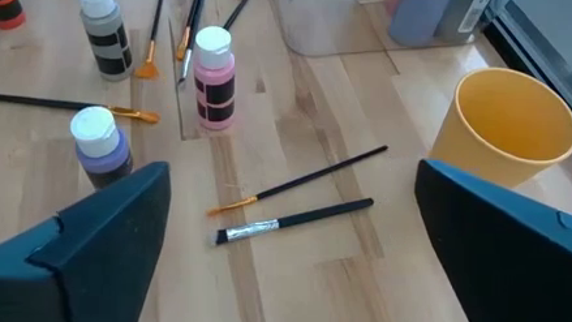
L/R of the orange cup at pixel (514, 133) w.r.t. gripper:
right
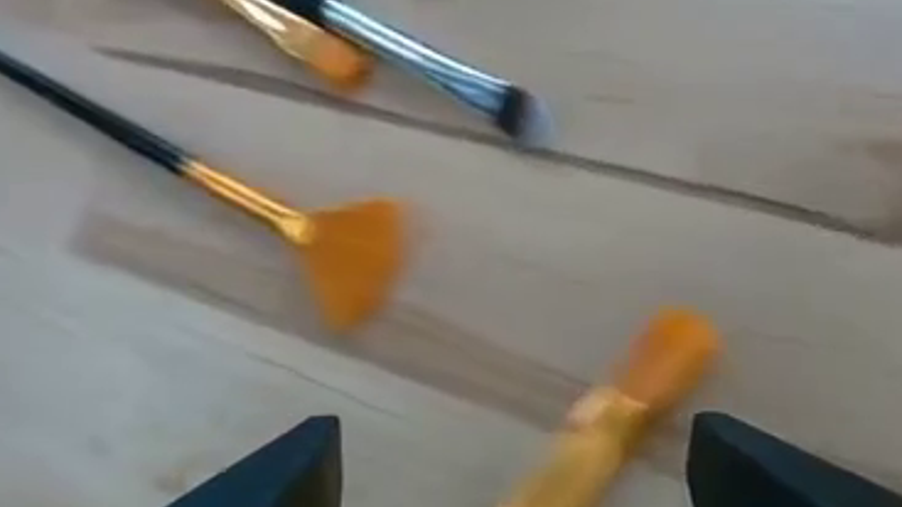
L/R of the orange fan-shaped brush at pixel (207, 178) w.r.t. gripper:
left
